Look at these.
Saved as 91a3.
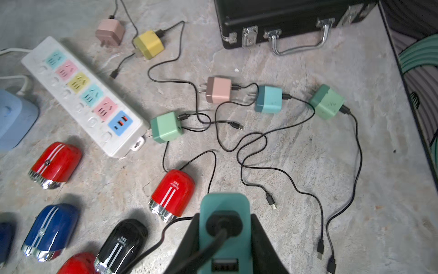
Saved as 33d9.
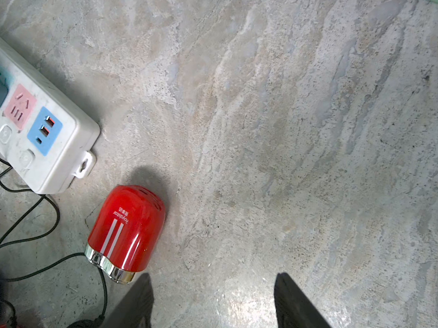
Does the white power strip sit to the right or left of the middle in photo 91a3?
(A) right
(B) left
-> B
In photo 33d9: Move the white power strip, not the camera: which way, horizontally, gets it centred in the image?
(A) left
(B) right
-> B
